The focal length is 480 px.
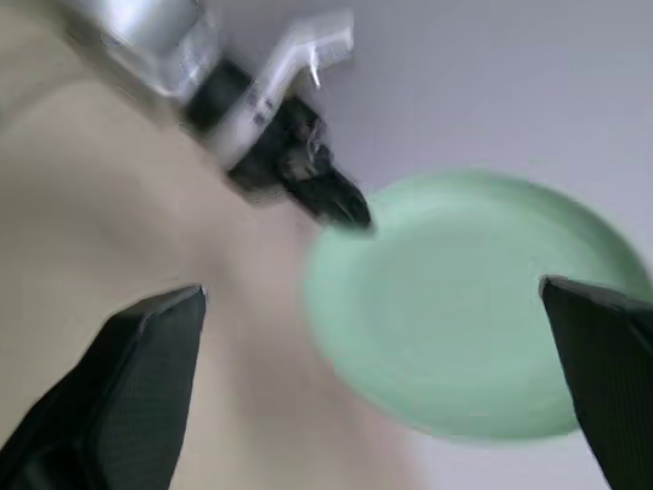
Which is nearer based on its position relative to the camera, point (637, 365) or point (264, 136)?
point (637, 365)

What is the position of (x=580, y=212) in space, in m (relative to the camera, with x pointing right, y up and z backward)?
(0.160, 0.021, -0.300)

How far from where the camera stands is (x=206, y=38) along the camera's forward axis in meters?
0.273

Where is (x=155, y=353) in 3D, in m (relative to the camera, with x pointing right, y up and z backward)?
(-0.027, -0.017, -0.075)

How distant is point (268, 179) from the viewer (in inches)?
12.34

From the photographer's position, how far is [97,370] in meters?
0.065

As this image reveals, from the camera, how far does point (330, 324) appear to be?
0.319 meters

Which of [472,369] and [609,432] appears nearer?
[609,432]

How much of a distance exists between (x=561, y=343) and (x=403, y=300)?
0.227 m

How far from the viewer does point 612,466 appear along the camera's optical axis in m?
0.077

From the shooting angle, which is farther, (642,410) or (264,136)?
(264,136)

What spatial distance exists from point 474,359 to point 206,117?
21.7cm

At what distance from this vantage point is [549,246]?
310mm

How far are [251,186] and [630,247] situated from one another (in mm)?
240

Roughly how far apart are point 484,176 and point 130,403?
304mm

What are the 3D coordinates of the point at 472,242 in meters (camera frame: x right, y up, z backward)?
(0.099, 0.002, -0.327)

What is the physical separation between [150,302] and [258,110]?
219 mm

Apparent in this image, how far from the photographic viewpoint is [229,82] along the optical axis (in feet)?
0.921

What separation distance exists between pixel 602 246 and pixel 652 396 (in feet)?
0.851

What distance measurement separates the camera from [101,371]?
0.212 ft

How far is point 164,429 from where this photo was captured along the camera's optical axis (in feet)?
0.257
